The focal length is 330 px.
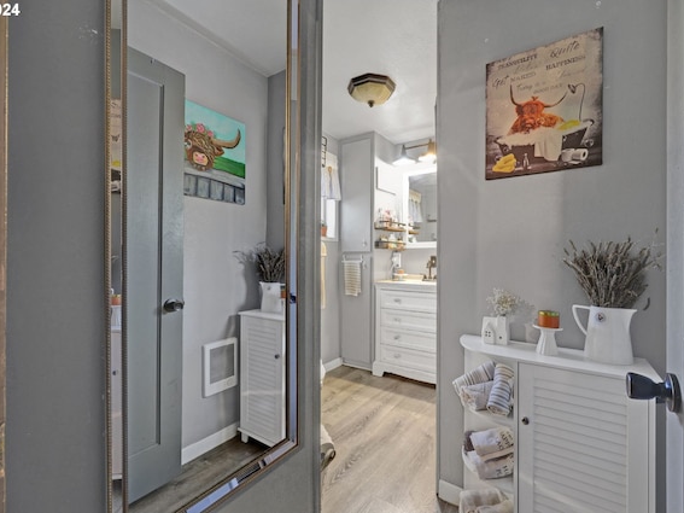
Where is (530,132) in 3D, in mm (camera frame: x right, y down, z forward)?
(876, -577, 1507)

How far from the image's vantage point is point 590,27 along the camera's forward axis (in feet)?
4.52

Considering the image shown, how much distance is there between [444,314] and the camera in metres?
1.72

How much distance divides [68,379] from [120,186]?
11.1 inches

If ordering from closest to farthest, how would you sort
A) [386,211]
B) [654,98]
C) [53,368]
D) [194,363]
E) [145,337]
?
[53,368] < [145,337] < [194,363] < [654,98] < [386,211]

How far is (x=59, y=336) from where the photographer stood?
444 mm

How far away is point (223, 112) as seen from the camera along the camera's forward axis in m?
0.76

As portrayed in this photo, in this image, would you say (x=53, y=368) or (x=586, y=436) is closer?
(x=53, y=368)

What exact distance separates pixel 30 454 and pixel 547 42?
2083 millimetres

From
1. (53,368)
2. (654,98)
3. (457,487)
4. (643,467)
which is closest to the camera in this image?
(53,368)

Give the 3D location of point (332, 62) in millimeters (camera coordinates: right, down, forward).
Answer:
(-65, -1379, 2343)

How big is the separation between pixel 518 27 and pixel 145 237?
1844 millimetres

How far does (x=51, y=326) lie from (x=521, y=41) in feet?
6.49

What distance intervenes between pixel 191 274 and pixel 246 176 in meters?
0.28

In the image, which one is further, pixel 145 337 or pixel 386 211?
pixel 386 211

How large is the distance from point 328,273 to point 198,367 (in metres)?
2.91

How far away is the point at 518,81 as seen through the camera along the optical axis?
1530 mm

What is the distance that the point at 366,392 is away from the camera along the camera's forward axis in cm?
302

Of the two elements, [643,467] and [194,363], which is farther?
[643,467]

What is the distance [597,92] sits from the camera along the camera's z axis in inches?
53.7

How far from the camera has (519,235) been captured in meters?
1.53

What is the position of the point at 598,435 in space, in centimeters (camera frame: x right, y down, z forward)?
(91, 63, 114)

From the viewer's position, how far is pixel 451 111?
5.62 feet
